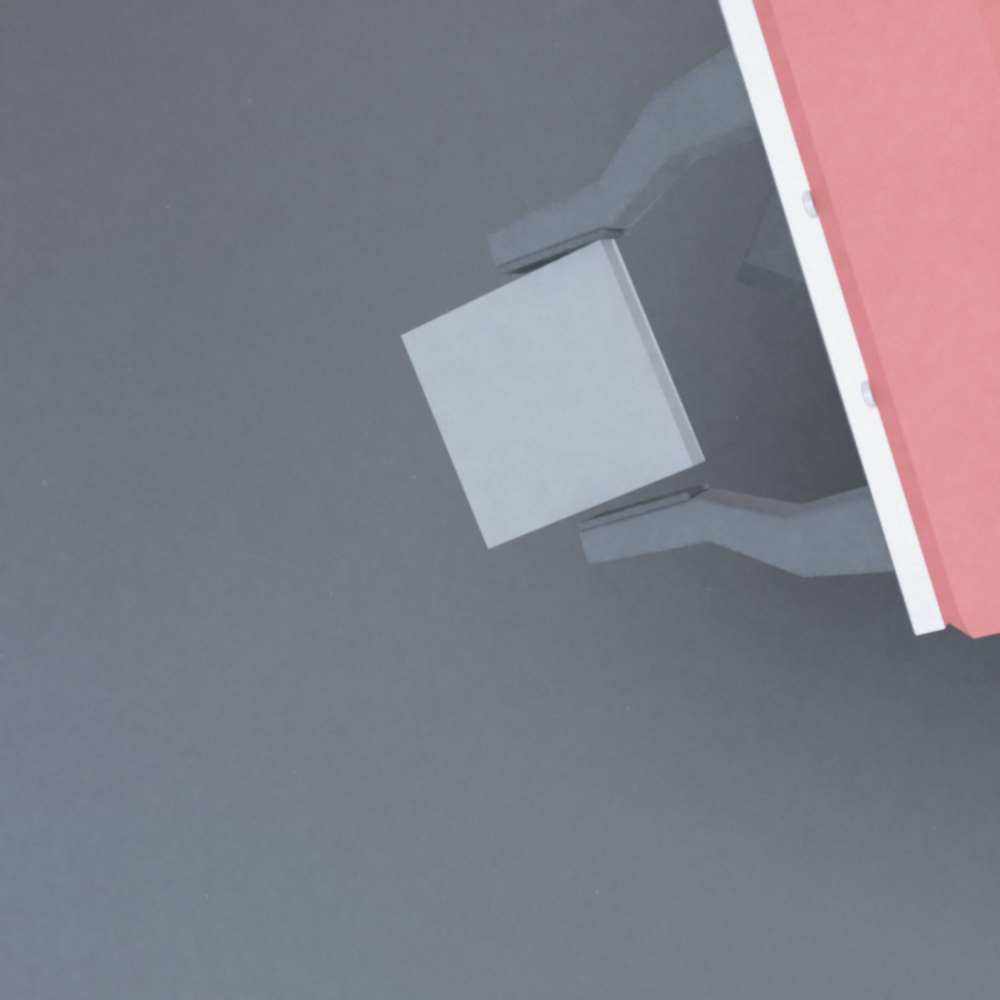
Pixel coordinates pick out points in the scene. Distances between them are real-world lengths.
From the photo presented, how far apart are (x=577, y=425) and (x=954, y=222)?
80mm

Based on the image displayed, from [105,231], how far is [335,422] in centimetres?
25.1

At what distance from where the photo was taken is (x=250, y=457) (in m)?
1.301

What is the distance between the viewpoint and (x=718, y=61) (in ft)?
0.936

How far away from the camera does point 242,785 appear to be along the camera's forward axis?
1.253 m

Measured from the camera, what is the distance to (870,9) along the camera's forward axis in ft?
0.877

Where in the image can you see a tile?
[552,394]

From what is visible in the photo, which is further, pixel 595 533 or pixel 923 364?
pixel 595 533

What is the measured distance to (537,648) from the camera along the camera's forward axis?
1269mm

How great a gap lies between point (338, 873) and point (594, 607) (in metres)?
0.282

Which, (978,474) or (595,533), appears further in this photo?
(595,533)

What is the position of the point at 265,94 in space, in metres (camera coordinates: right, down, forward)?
(-0.195, -0.337, 1.360)

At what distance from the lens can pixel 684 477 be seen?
4.241 feet

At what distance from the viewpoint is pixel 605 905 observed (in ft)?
4.039

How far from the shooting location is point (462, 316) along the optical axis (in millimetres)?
317

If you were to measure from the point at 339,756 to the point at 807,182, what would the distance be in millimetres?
1022

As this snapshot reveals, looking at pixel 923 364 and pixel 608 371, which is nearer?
pixel 923 364

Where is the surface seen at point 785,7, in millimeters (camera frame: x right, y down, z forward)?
(48, -82, 273)
